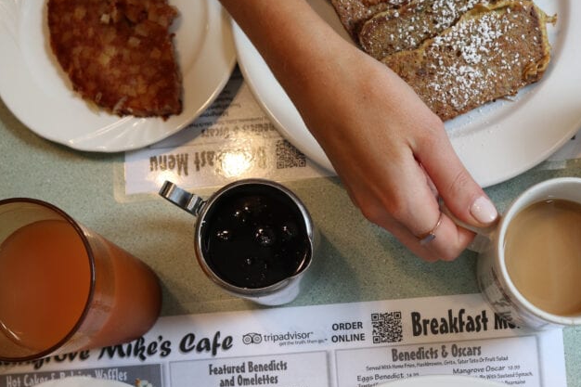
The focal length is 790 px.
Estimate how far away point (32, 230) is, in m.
0.49
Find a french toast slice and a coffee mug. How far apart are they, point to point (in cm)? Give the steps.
French toast slice: at (476, 58), depth ≈ 50.3 cm
Coffee mug: at (561, 255), depth ≈ 48.7 cm
Gap across the image ≈ 13.5 cm
Depth gap = 50.3 - 48.7 = 1.6 cm
Total distance = sqrt(gap across the image^2 + depth gap^2) = sqrt(13.5^2 + 1.6^2) = 13.6 cm
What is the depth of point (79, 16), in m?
0.53
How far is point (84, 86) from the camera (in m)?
0.53
